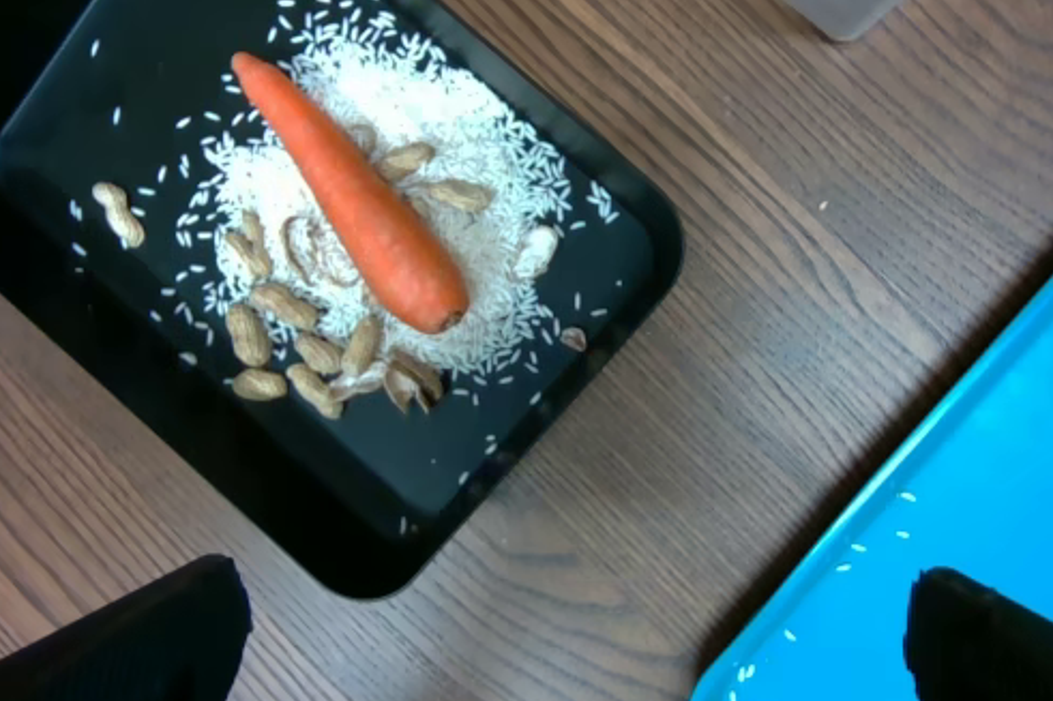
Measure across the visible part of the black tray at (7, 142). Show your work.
Real size ≈ 18.9 cm
Edges: (95, 375), (433, 1)
Size in the image = √((433 − 95)² + (375 − 1)²) = 504 px
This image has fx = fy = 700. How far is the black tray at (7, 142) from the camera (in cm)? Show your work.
Distance = focal length × real size / size in the image = 700 × 18.9 / 504 = 26.2 cm
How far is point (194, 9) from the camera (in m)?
0.275
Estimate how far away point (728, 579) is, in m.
0.277
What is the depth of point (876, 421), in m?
0.266
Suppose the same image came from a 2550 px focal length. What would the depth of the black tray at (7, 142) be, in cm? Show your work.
Distance = focal length × real size / size in the image = 2550 × 18.9 / 504 = 95.6 cm
